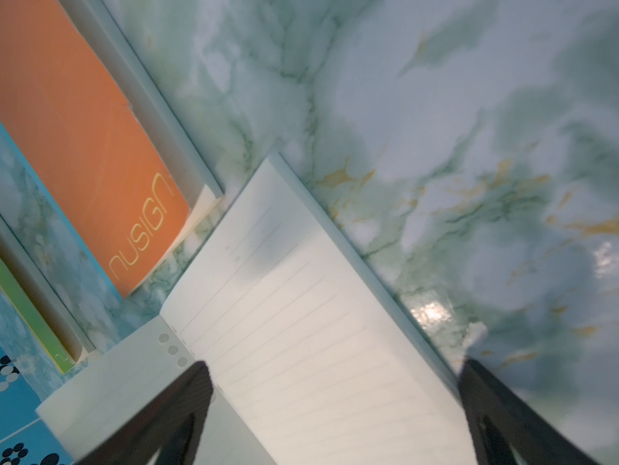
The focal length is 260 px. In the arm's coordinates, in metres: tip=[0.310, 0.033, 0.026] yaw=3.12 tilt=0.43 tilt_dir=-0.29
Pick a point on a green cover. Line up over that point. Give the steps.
Green cover: at (36, 323)
Spot straight below the gripper: (345, 337)
Gap right in the image: about -0.345 m
Gap up in the image: about -0.106 m (measured in the arm's xy plane; from this camera angle, the point appears above the landing spot)
Image right, in the arm's axes = (cos(yaw), sin(yaw)) = (cos(3.12), sin(3.12)) = (-1.000, 0.022)
Image up, in the arm's axes = (-sin(yaw), cos(yaw)) = (-0.022, -1.000)
Move = gap right * image right + gap up * image up = -0.345 * (-1.000, 0.022) + (-0.106) * (-0.022, -1.000) = (0.347, 0.098) m
New position = tip + move = (0.310, 0.033) + (0.347, 0.098) = (0.657, 0.131) m
Distance to move = sqrt(0.347^2 + 0.098^2) = 0.361 m
Lined up before the move (within 0.02 m)? 0.361 >= 0.02, so no
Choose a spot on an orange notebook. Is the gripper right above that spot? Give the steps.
Orange notebook: at (55, 97)
Spot straight below the gripper: (345, 337)
Gap right in the image: about -0.166 m
Gap up in the image: about 0.092 m
Image right, in the arm's axes = (cos(yaw), sin(yaw)) = (cos(3.12), sin(3.12)) = (-1.000, 0.022)
Image up, in the arm's axes = (-sin(yaw), cos(yaw)) = (-0.022, -1.000)
Move = gap right * image right + gap up * image up = -0.166 * (-1.000, 0.022) + 0.092 * (-0.022, -1.000) = (0.164, -0.096) m
New position = tip + move = (0.310, 0.033) + (0.164, -0.096) = (0.474, -0.063) m
Distance to move = sqrt(0.164^2 + (-0.096)^2) = 0.190 m
Lined up (within 0.02 m)? 0.190 >= 0.02, so no
